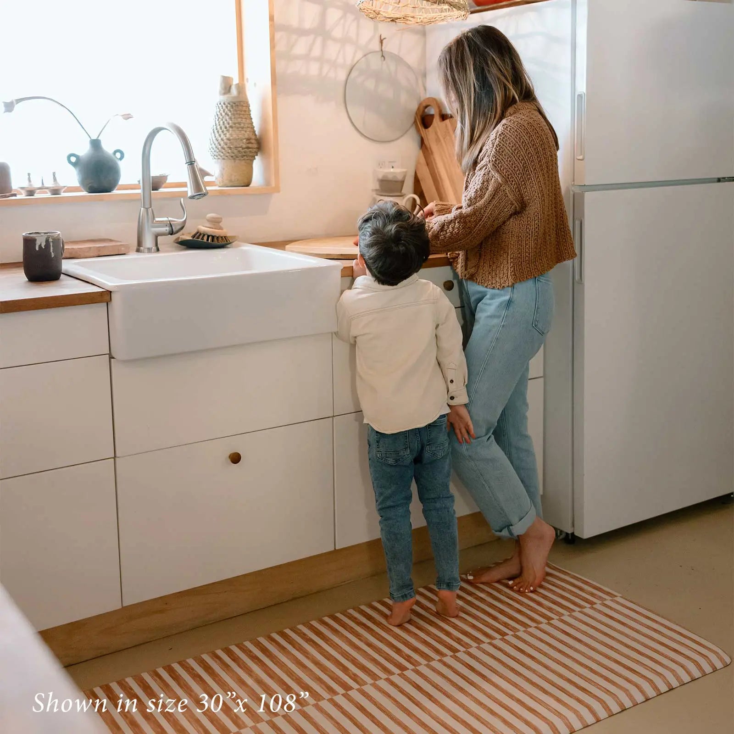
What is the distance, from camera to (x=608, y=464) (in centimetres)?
260

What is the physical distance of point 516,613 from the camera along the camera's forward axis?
225 cm

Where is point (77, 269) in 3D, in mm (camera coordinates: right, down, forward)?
(-672, -228, 2043)

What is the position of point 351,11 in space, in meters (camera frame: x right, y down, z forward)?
(-0.05, -1.10, 2.73)

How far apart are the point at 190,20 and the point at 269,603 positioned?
1694mm

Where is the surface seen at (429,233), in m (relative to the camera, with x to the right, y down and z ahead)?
(0.16, -0.33, 2.20)

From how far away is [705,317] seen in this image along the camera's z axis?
2713 mm

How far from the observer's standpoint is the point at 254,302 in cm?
199

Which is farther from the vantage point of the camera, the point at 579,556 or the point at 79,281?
the point at 579,556

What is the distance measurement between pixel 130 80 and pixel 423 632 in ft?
5.66

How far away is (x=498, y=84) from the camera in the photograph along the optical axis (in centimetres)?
216

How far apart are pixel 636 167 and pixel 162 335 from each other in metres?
1.42

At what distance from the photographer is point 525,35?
8.09ft

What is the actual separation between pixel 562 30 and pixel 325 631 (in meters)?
1.68

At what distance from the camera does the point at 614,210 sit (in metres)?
2.44

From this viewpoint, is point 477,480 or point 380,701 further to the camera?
point 477,480

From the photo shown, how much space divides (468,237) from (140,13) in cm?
119

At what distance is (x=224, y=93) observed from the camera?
2562 mm

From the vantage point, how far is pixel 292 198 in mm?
2732

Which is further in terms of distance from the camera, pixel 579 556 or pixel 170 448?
pixel 579 556

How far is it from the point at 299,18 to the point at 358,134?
0.39 meters
